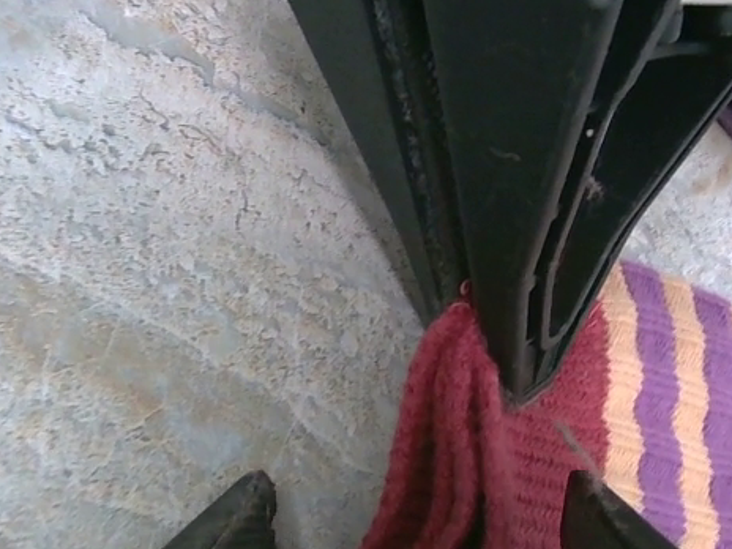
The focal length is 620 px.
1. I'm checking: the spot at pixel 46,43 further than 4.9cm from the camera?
yes
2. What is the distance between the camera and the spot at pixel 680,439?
~12cm
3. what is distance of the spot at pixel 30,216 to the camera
~11cm
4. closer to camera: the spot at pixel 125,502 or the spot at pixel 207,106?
the spot at pixel 125,502
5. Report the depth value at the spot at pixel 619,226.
~10cm
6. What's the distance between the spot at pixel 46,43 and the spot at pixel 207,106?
~3cm
